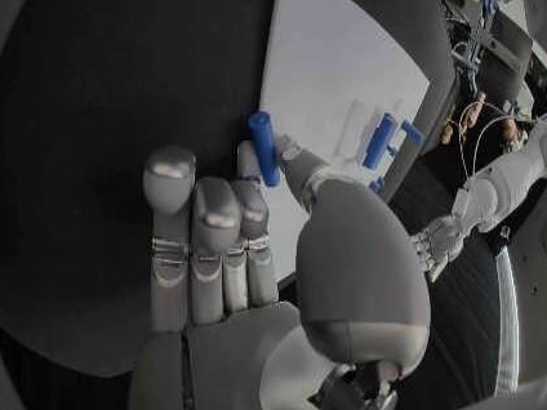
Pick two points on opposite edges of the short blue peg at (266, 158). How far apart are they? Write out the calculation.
True size ≈ 5.4 cm
Edge pixels: (257, 113), (272, 187)
Apparent size = sqrt((272 - 257)^2 + (187 - 113)^2) = 76 px
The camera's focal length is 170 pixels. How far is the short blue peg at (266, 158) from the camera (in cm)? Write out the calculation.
Depth = focal length * true size / apparent size = 170 * 5.4 / 76 = 12.1 cm
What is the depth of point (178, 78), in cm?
7.4
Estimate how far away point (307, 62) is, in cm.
10.7
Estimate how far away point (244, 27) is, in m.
0.076
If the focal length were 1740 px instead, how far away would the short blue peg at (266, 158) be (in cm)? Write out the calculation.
Depth = focal length * true size / apparent size = 1740 * 5.4 / 76 = 123.6 cm
